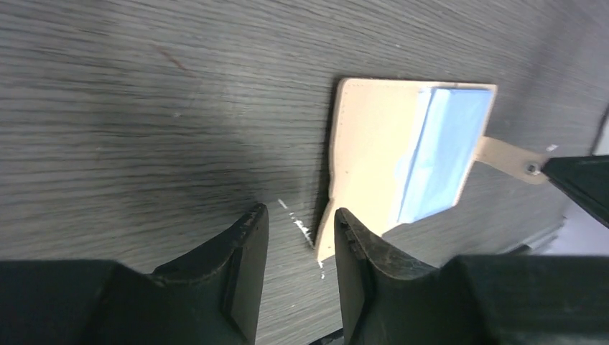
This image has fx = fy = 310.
Of the two, pixel (x=547, y=249) and pixel (x=239, y=199), the farther is pixel (x=547, y=249).
For pixel (x=274, y=210) versus pixel (x=560, y=88), closer to the camera is pixel (x=274, y=210).
Pixel (x=521, y=85) has a depth from the camera of 25.5 cm.
Measured from the camera, pixel (x=250, y=258) is 9.9 cm away.
Between pixel (x=547, y=249) and pixel (x=411, y=203), the distance is 58.8 cm.
